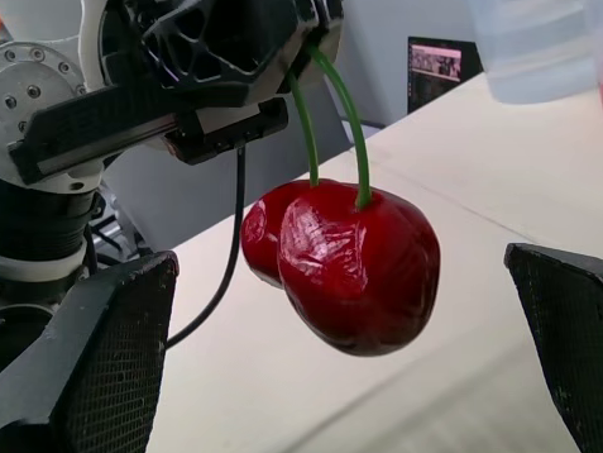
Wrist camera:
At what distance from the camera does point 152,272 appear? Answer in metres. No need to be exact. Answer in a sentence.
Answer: The camera is separated from point 152,272 by 0.09 m.
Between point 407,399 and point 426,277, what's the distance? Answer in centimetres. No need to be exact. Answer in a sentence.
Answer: Measured in 3D, the distance from point 407,399 to point 426,277 is 27 cm.
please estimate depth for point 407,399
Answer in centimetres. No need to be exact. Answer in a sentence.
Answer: The range from the camera to point 407,399 is 33 cm.
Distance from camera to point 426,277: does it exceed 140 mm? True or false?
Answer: false
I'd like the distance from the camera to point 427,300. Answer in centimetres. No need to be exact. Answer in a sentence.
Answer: In camera coordinates, point 427,300 has a depth of 9 cm.
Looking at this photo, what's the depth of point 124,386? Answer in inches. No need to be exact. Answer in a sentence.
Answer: Seen from the camera, point 124,386 lies at a depth of 3 in.
